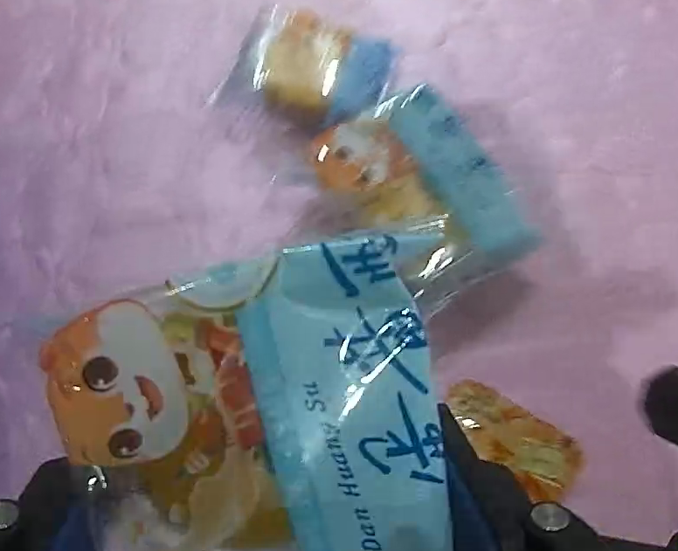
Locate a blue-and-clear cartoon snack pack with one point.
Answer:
(255, 426)

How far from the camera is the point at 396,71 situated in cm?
24.8

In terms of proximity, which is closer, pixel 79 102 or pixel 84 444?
pixel 84 444

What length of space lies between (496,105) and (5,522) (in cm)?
25.6

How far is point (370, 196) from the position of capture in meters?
0.183

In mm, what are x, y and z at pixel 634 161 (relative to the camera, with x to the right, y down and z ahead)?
(159, -59, 250)

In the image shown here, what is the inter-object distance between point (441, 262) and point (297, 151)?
0.082 m

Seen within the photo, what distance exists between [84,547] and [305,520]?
0.131 ft

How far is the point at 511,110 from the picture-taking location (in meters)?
0.249

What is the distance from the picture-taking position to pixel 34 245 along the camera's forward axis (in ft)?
0.635

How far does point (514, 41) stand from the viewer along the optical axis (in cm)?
27.0

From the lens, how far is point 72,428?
0.084 meters

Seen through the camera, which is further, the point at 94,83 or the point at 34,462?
the point at 94,83

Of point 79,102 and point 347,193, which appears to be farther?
point 79,102

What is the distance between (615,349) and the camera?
0.685ft

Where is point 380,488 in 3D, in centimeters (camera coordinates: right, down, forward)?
(0.8, 3.6, 8.7)

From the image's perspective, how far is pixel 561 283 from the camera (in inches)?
8.53

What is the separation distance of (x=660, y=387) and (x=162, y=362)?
12.0cm
